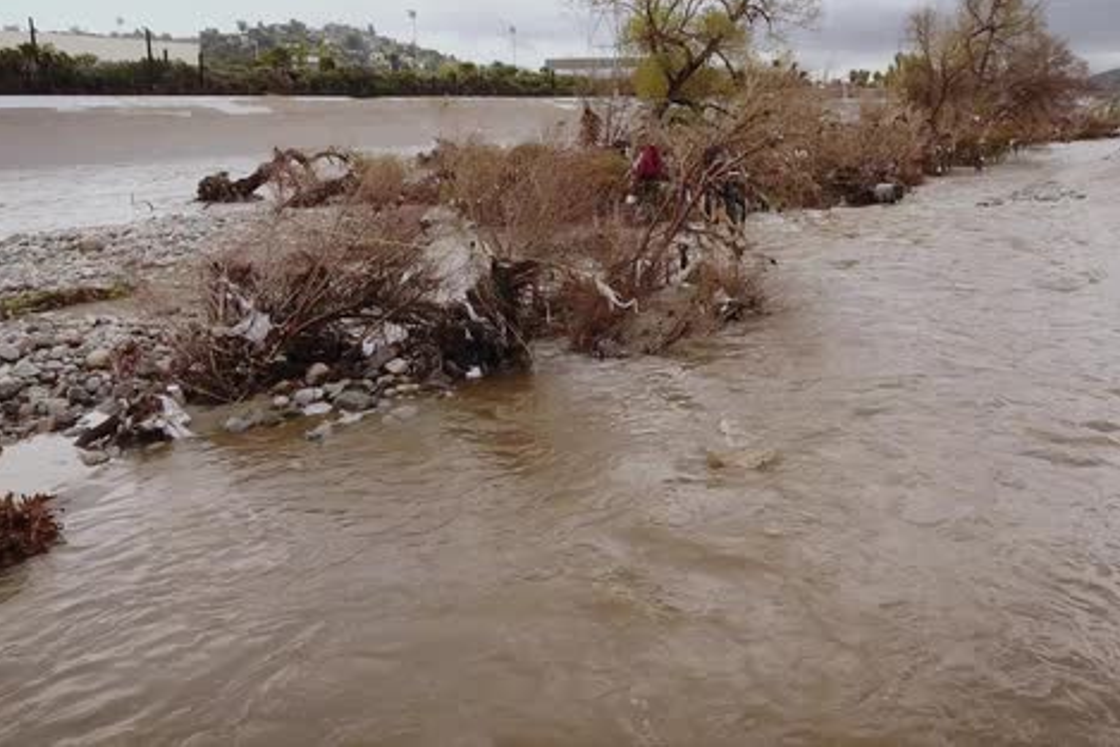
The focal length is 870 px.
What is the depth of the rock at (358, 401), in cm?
784.8
